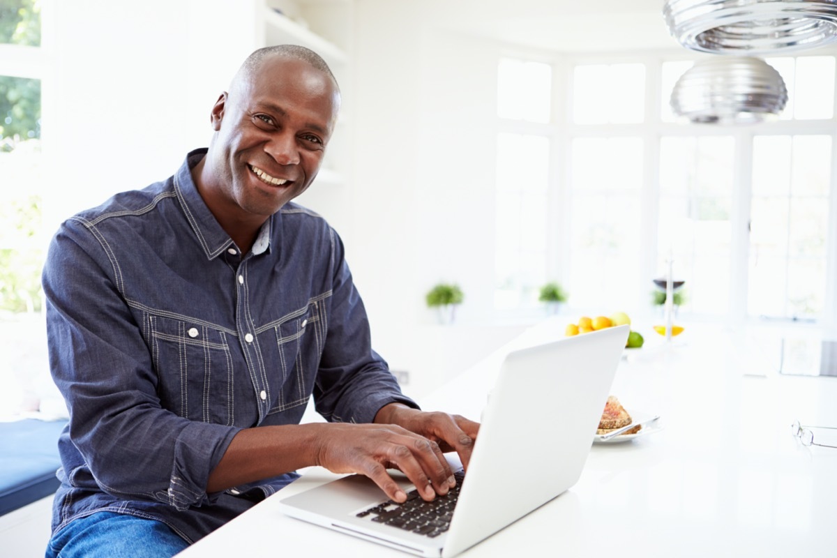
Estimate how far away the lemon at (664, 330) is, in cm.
303.3
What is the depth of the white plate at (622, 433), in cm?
151.5
